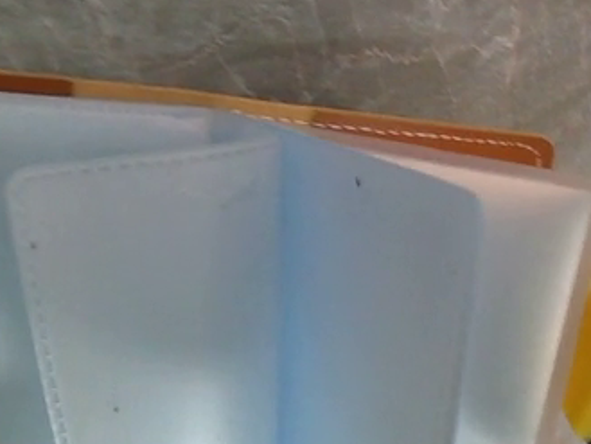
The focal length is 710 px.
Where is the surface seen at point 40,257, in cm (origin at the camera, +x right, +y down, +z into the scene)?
(-3.6, 0.5, 10.1)

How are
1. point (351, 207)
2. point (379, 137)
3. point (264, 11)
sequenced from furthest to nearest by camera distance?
point (379, 137), point (264, 11), point (351, 207)

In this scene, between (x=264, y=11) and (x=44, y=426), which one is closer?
(x=44, y=426)

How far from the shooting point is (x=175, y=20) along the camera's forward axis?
121mm

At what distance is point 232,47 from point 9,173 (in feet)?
0.156

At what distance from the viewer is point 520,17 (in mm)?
186

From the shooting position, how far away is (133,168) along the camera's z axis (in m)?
0.105

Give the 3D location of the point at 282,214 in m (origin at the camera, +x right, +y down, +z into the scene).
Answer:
(-0.002, -0.001, 0.119)

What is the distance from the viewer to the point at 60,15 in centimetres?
10.8

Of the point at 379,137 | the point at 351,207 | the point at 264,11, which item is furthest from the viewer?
the point at 379,137

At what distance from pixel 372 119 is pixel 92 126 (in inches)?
2.72

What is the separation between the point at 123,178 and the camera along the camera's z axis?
10.4 cm

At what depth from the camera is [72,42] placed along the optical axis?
0.111 meters

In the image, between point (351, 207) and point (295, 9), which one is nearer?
point (351, 207)

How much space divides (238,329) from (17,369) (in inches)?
1.37

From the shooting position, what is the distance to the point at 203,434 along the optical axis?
0.397 ft

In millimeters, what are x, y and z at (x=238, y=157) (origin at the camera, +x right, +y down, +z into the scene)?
(-9, -10, 113)

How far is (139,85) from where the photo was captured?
119 millimetres

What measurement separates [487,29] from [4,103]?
12.2 cm

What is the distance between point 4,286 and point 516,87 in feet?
0.470

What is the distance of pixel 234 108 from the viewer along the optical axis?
131 millimetres

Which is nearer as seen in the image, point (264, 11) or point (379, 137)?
point (264, 11)
